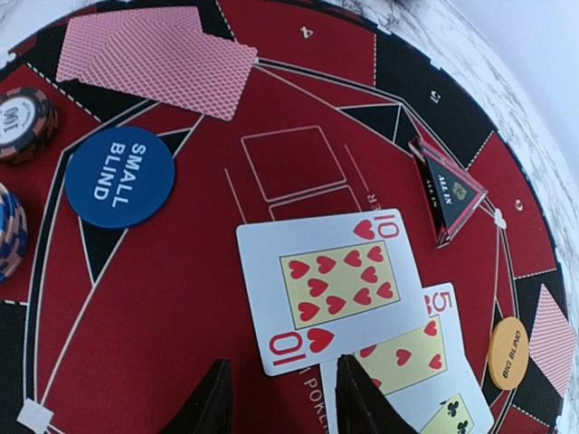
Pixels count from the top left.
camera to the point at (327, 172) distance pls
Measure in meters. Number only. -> 0.155
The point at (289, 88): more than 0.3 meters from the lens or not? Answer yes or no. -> no
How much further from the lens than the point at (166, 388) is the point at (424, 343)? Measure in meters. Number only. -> 0.039
